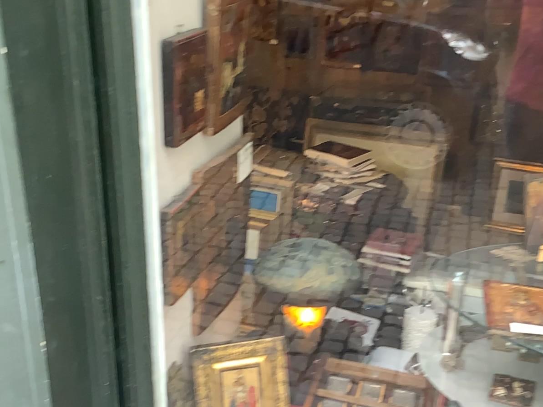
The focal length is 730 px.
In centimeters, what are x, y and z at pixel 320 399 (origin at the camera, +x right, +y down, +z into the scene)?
(11, 44, 161)

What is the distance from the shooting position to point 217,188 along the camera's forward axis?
1365 mm

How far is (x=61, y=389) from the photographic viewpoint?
3.86 ft

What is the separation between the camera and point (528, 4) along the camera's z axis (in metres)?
0.93

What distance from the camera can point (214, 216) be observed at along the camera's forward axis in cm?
139

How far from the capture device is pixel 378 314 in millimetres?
1176

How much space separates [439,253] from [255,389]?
0.58 m

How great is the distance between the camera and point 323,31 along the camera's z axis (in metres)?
1.03

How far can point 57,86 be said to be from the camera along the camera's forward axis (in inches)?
41.6

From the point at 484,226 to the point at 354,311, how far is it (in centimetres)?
25

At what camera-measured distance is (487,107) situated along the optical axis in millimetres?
996

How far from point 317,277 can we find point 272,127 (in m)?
0.44

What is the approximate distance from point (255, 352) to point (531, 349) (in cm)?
55

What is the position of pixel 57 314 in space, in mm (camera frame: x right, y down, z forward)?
(-338, 176, 1135)

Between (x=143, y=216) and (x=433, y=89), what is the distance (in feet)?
1.66

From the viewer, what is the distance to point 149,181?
1187 mm

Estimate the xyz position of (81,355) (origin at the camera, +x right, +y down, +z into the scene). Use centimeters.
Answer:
(-33, 26, 123)
